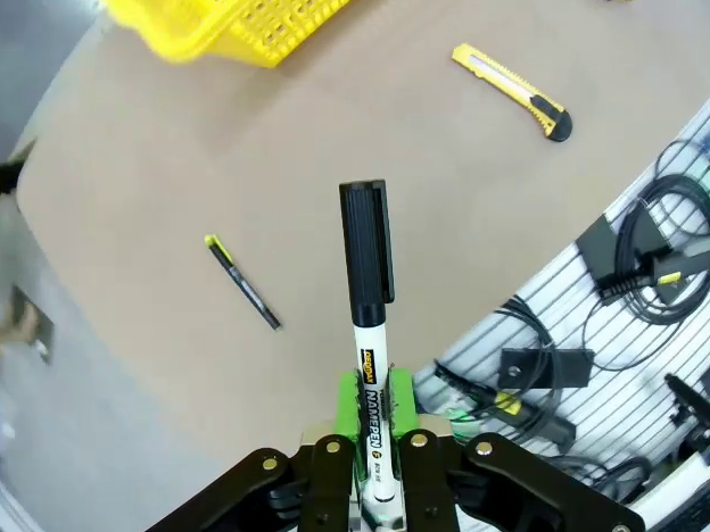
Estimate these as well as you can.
When you look at this photo, can you tell me which of the two, point column 464, row 375 or point column 232, row 333, is positioned farther away from the camera that took it? Answer in a sentence. -> Comparing how far point column 464, row 375 and point column 232, row 333 are from the camera, the farther is point column 464, row 375.
Distance between point column 307, row 192 and point column 691, row 368 please
Answer in a sentence. -> distance from point column 307, row 192 to point column 691, row 368 is roughly 69.1 cm
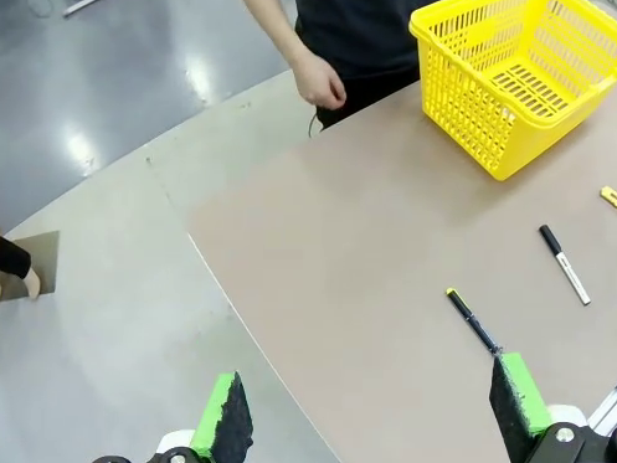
When you look at this photo, can you tell me which of the two, point column 138, row 361 or point column 515, row 180, is positioned farther away from the camera that took it? Answer in a sentence. -> Comparing how far point column 138, row 361 and point column 515, row 180 are from the camera, the farther is point column 138, row 361.
Distance between point column 138, row 361 and point column 263, row 328 please
Answer in a sentence. -> distance from point column 138, row 361 to point column 263, row 328 is roughly 107.2 cm
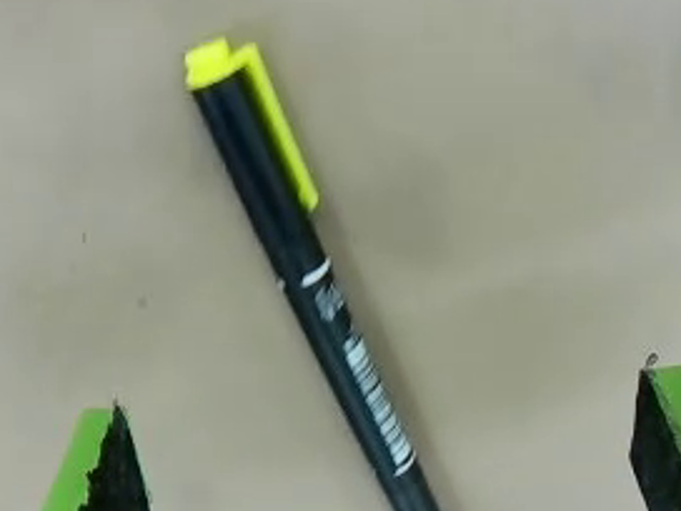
When you look at this photo, can you tell me which of the two, point column 116, row 36 or point column 344, row 504, is positioned farther away from the camera that took it? Answer in a sentence. -> Comparing how far point column 116, row 36 and point column 344, row 504 are from the camera, the farther is point column 344, row 504.
Distance between point column 116, row 36 and point column 269, row 8 please
Answer in a sentence. -> distance from point column 116, row 36 to point column 269, row 8 is roughly 3.0 cm
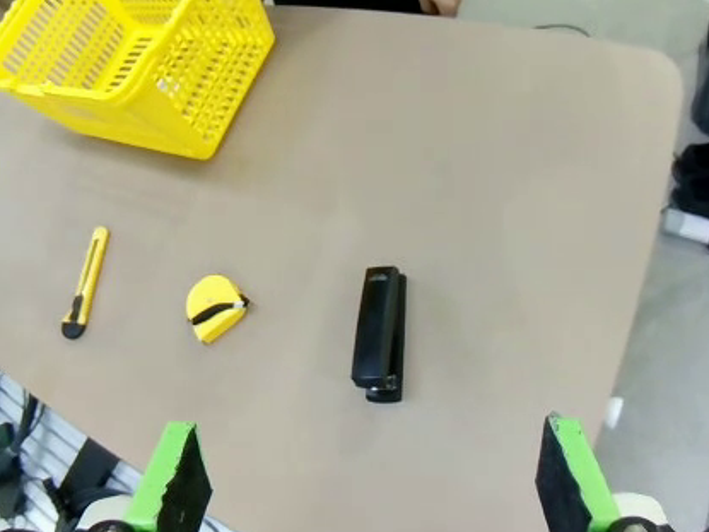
When you look at this photo, can you tell me which of the two, point column 532, row 12 or point column 322, row 421, is positioned farther away from the camera that took it? Answer in a sentence. -> Comparing how far point column 532, row 12 and point column 322, row 421 are from the camera, the farther is point column 532, row 12.
Distance between point column 105, row 187 and point column 603, row 211 please
Answer in a sentence. -> distance from point column 105, row 187 to point column 603, row 211 is roughly 61.2 cm
